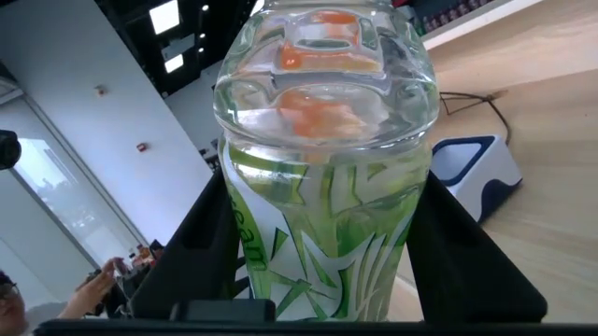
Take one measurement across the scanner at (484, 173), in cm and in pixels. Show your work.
Real size: about 9.8 cm
Endpoints: (452, 138), (507, 198)
Apparent size = sqrt((507 - 452)^2 + (198 - 138)^2) = 81 px
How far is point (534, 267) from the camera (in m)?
0.265
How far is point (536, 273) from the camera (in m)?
0.260
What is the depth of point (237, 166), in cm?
8.4
